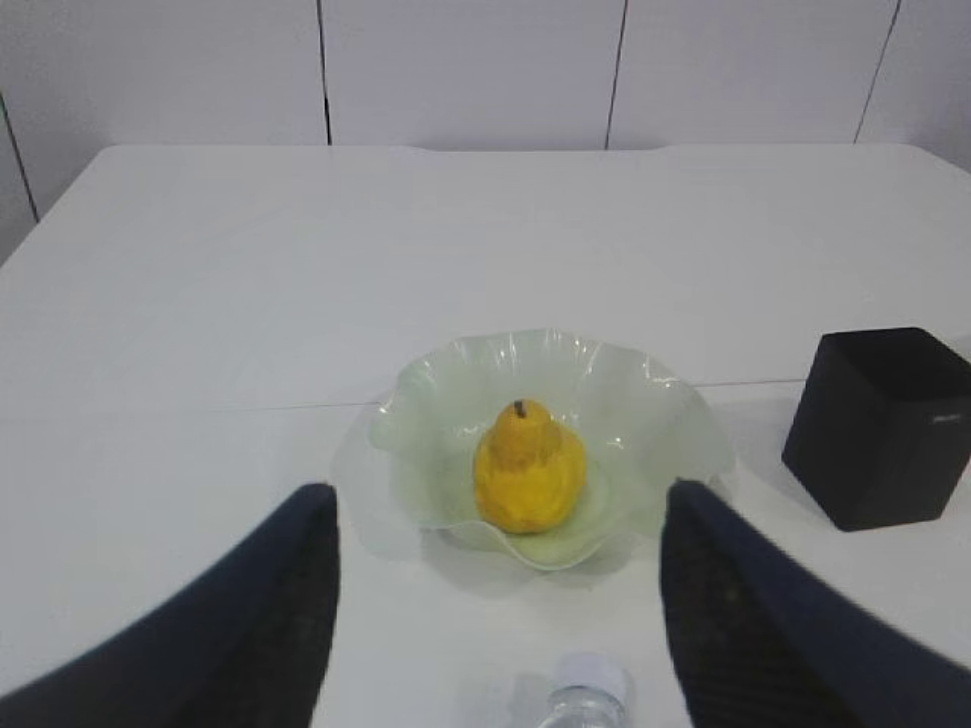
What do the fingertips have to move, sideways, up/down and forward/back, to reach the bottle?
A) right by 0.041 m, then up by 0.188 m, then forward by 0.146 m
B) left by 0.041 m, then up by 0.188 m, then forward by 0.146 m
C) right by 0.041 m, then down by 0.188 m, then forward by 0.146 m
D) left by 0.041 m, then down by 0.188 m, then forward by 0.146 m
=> C)
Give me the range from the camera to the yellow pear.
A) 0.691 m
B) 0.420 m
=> B)
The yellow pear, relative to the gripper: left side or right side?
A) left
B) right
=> B)
